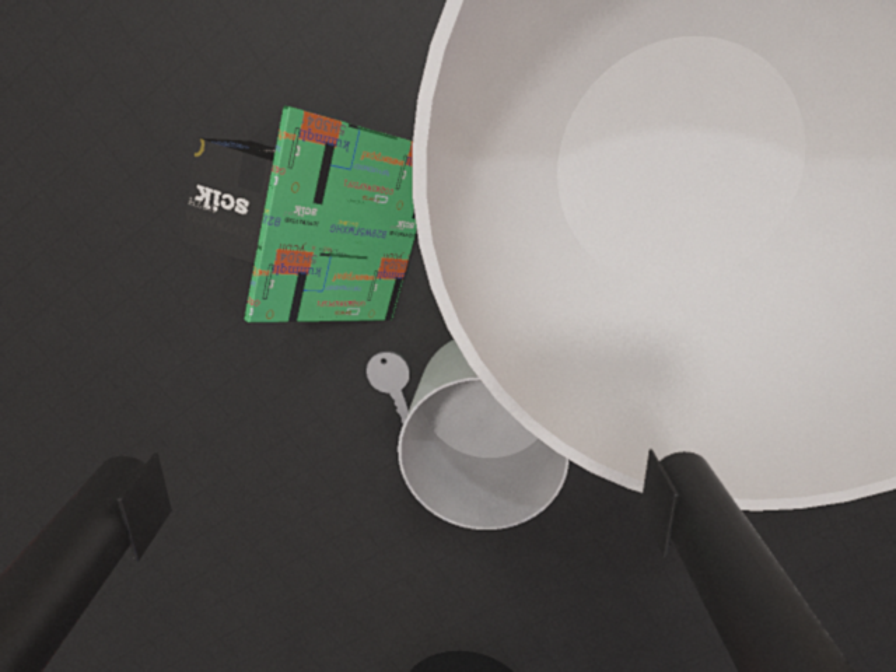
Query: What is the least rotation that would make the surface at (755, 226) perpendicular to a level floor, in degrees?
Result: 90°
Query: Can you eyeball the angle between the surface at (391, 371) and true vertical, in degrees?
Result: 89°
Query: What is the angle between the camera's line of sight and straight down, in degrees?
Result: 18°
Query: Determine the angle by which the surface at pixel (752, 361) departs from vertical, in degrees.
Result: 27°
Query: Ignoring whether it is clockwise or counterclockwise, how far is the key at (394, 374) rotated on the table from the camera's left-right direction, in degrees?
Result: 55°
